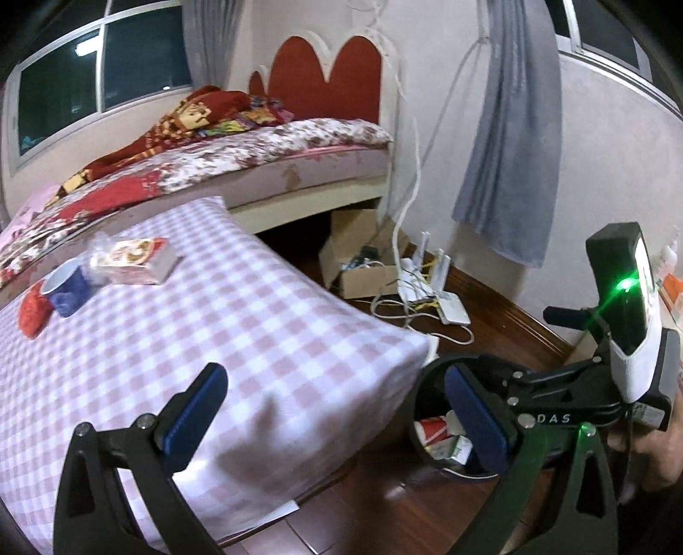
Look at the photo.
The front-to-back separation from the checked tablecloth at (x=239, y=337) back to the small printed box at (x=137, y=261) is 4.7 centimetres.
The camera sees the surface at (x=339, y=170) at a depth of 78.2 centimetres.
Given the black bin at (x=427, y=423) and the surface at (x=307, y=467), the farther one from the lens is the black bin at (x=427, y=423).
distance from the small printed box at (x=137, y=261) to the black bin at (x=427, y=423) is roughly 55.5 centimetres
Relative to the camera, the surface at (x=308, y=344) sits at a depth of 19.6 centimetres.
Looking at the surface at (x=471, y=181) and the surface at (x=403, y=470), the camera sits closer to the surface at (x=403, y=470).
